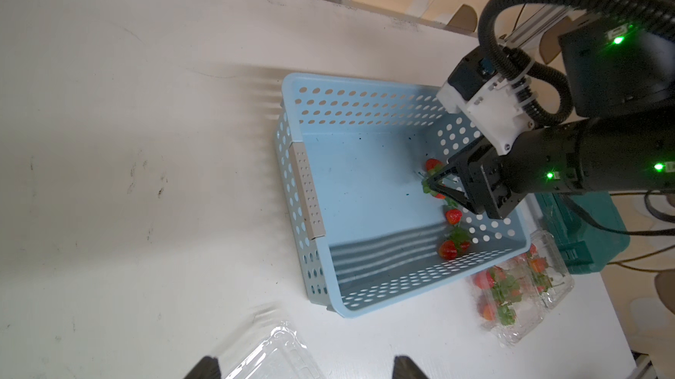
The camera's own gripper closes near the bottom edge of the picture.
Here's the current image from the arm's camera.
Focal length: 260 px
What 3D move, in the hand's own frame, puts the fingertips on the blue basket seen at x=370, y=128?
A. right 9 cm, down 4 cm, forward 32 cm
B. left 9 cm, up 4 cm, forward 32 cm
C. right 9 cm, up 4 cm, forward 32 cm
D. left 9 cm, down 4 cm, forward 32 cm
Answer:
C
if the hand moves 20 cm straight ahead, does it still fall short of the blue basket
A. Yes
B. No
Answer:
A
